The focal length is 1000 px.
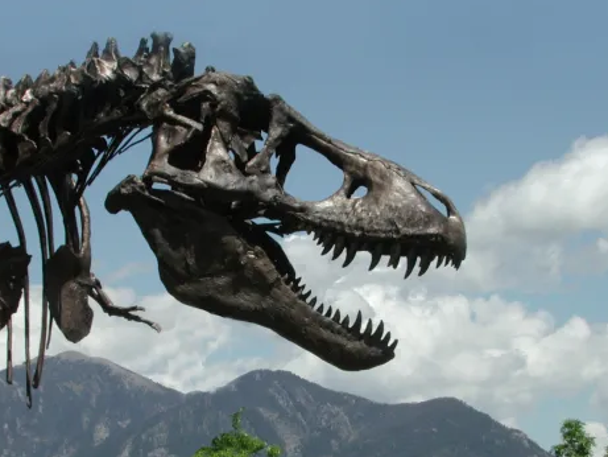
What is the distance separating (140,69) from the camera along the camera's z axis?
7.83m

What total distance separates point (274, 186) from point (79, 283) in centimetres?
218

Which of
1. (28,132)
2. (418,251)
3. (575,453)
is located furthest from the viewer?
(575,453)

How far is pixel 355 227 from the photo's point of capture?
6382 mm

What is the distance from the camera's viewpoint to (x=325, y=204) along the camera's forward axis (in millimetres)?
6564

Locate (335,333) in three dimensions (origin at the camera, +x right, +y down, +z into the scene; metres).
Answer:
(0.20, 0.67, 6.42)

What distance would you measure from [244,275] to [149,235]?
0.79 meters

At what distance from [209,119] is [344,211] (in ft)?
4.43

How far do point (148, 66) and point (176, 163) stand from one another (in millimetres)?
1148

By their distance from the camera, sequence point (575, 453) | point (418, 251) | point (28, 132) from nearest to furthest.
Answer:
1. point (418, 251)
2. point (28, 132)
3. point (575, 453)

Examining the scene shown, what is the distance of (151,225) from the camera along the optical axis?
22.8 feet

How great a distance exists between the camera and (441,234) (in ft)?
20.5

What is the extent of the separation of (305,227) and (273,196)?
1.07ft

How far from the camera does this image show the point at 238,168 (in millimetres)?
6938

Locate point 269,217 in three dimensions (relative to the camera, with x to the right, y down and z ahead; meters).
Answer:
(-0.23, -0.08, 6.82)

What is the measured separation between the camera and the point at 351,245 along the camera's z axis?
21.1ft

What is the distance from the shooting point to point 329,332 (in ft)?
21.1

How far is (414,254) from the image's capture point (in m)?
6.33

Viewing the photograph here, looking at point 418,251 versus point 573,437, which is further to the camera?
point 573,437

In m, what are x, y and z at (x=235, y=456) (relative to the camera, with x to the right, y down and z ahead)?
(-1.80, 5.97, 26.22)

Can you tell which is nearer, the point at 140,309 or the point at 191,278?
the point at 191,278

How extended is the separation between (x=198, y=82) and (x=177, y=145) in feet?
1.91

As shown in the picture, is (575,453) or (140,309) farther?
(575,453)
